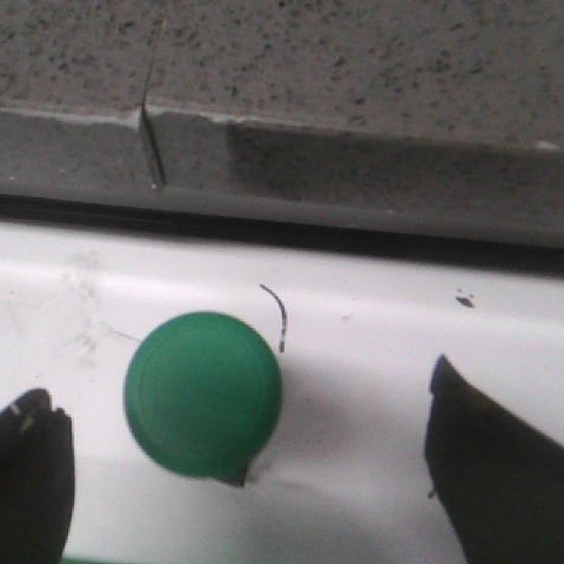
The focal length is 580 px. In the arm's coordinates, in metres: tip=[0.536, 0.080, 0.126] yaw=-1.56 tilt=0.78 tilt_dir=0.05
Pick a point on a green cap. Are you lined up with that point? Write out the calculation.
Green cap: at (202, 395)
Going straight down, the gripper lands at: (251, 438)
Gap right in the image ~ -0.011 m
Gap up in the image ~ 0.010 m
Image right, in the arm's axes = (cos(yaw), sin(yaw)) = (cos(-1.56), sin(-1.56)) = (0.011, -1.000)
Image up, in the arm's axes = (-sin(yaw), cos(yaw)) = (1.000, 0.011)
Move = gap right * image right + gap up * image up = -0.011 * (0.011, -1.000) + 0.010 * (1.000, 0.011) = (0.010, 0.011) m
Goal = tip + move = (0.536, 0.080) + (0.010, 0.011) = (0.546, 0.091) m
Distance to move = sqrt(0.010**2 + 0.011**2) = 0.015 m
Lined up (within 0.02 m)? 0.015 < 0.02, so yes
